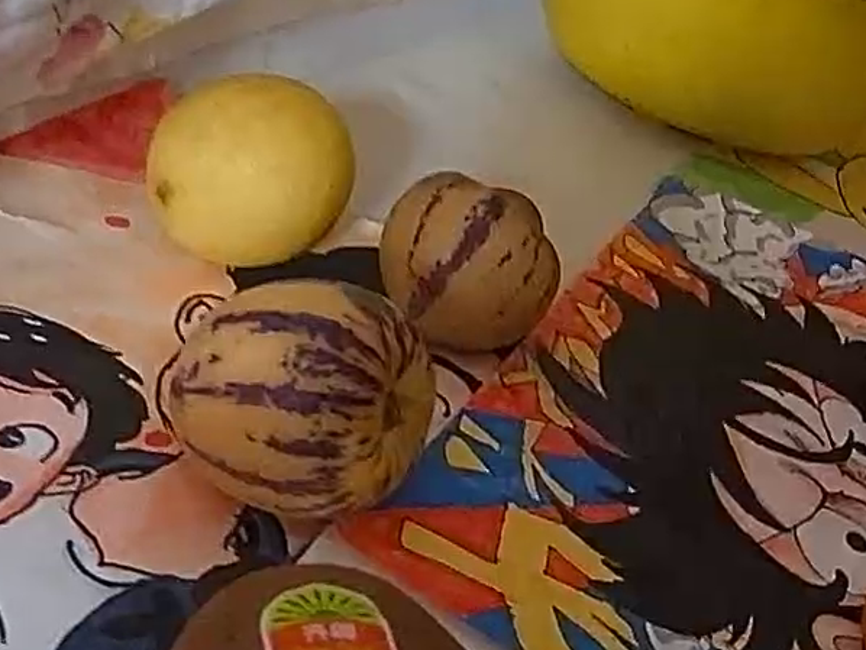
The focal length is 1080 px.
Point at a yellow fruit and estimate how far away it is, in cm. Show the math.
Pixel: (249, 162)
Edge pixels: (146, 170), (354, 170)
Apparent size = 354 - 146 = 208 px
Physical size ~ 5.7 cm
Depth = focal length * physical size / apparent size = 1080 * 5.7 / 208 = 29.6 cm
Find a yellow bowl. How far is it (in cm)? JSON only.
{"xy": [740, 51], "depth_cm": 39.5}
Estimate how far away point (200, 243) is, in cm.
29.1
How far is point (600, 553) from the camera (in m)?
0.24
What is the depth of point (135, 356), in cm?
26.9
